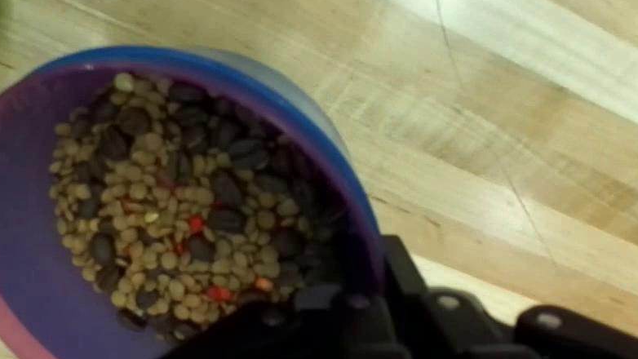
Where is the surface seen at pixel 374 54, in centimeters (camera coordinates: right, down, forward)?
(2.3, -5.2, 25.6)

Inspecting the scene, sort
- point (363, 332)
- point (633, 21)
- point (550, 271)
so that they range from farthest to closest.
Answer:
point (550, 271), point (633, 21), point (363, 332)

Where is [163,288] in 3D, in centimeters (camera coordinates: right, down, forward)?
(-5.2, 3.6, 19.3)

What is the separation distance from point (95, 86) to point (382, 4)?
125 millimetres

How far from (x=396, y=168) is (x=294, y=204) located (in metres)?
0.115

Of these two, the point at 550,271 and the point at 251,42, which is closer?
the point at 251,42

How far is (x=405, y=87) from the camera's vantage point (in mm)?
265

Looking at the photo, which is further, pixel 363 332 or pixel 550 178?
pixel 550 178

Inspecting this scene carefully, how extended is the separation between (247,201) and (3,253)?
0.241 feet

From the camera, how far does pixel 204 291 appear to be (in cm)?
19.2

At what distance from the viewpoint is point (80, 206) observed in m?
0.185

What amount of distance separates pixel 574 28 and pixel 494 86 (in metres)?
0.037

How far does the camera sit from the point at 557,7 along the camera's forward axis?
25.4 centimetres

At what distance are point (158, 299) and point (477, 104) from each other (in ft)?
0.535

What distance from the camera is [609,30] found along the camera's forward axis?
26.1cm

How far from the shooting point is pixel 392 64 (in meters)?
0.259

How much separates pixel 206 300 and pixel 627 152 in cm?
21.2

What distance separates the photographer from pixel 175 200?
0.184m

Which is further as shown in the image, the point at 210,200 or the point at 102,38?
the point at 102,38

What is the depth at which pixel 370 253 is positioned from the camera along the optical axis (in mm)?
148

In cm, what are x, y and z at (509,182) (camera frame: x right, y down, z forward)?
(9.0, 0.2, 29.7)

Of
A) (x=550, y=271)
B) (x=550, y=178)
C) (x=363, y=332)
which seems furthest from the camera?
(x=550, y=271)

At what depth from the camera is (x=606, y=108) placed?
280mm
